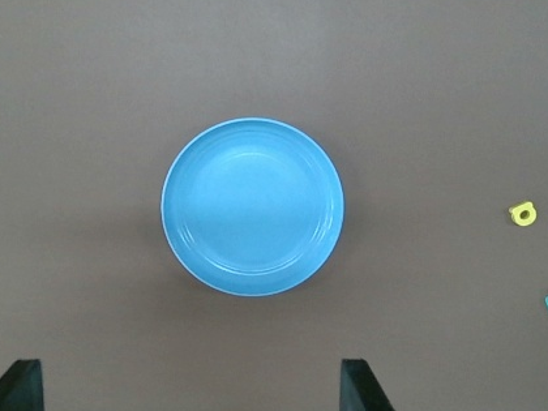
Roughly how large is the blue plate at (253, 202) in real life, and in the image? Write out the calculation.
Physical size: about 19.5 cm
Edge pixels: (162, 206), (342, 206)
Size in the image = 342 - 162 = 180 px
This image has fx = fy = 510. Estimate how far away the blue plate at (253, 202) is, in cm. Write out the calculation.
Depth = focal length * physical size / size in the image = 510 * 19.5 / 180 = 55.2 cm
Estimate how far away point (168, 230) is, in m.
0.554
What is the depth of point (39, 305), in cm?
59.4
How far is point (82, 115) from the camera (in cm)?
56.3
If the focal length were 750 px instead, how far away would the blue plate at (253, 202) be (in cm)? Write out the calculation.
Depth = focal length * physical size / size in the image = 750 * 19.5 / 180 = 81.2 cm
